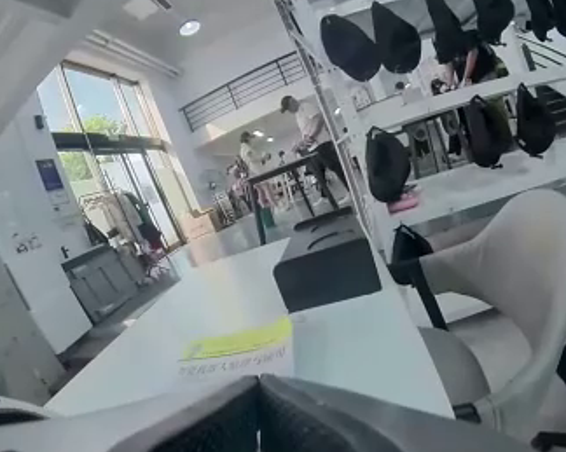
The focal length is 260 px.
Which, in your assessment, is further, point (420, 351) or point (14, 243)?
point (14, 243)

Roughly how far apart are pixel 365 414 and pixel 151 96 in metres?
6.586

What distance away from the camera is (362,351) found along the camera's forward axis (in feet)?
0.810

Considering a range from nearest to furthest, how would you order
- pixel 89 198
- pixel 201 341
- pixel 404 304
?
1. pixel 404 304
2. pixel 201 341
3. pixel 89 198

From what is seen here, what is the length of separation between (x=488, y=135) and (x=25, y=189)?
12.737 ft

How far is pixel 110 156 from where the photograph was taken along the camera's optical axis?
4100mm

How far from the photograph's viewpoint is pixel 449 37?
716mm

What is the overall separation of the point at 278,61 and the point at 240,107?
1.349 m

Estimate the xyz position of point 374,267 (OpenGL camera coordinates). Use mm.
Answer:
(122, -54, -339)

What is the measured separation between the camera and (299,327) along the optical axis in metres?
0.331

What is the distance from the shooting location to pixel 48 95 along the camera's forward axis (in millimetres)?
3065

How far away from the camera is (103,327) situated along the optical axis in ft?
7.249

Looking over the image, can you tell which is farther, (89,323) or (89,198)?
(89,198)

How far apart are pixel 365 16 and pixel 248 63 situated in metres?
5.781

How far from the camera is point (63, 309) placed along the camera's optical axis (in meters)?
2.134

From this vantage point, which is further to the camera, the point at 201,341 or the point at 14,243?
the point at 14,243

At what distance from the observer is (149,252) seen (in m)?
3.684

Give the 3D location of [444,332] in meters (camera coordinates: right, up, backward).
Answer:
(0.416, -0.262, -0.592)

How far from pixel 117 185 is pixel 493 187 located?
4.848 meters

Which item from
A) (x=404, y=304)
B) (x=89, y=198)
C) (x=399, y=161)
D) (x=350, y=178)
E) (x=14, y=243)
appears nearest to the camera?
(x=404, y=304)

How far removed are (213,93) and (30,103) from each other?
158.07 inches

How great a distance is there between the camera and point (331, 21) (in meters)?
0.775

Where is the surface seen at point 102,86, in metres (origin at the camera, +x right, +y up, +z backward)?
(-3.570, 2.921, -4.365)
